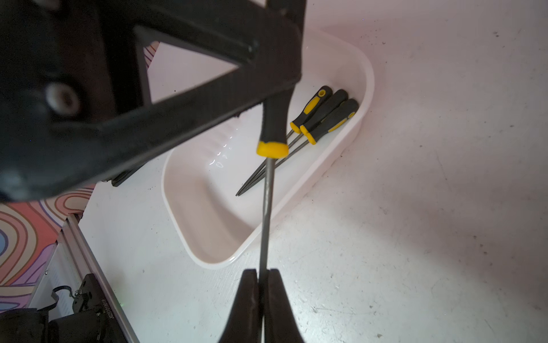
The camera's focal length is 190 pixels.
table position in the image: [415, 207]
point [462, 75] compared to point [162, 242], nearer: point [462, 75]
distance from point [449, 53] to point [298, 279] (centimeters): 27.2
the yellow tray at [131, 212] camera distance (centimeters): Not in view
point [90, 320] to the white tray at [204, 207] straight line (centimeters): 28.4
